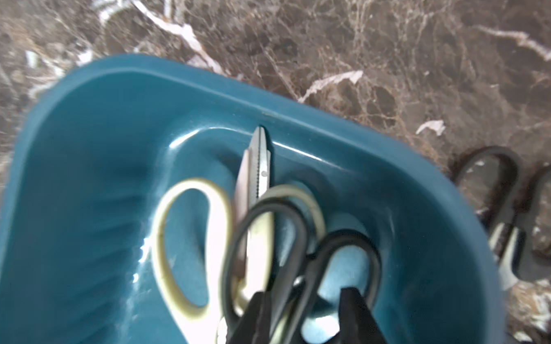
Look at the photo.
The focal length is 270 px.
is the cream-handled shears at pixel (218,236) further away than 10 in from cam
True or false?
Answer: false
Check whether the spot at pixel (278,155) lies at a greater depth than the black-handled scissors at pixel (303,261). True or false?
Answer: true
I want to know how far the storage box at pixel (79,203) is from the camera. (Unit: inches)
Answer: approximately 5.1 in
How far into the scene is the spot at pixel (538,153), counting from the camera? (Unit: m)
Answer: approximately 0.115 m
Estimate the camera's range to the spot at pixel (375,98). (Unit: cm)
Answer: approximately 13.1 cm
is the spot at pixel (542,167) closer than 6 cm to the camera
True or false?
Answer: false
